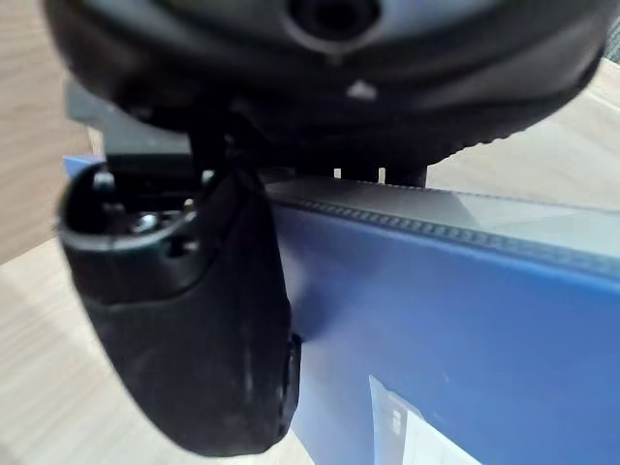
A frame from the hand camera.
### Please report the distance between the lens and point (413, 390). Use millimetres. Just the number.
76

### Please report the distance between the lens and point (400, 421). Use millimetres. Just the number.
81

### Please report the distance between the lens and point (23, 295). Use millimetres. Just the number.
310

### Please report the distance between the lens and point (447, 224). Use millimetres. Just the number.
58

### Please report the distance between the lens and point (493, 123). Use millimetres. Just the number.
61

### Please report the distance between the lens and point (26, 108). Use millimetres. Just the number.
284

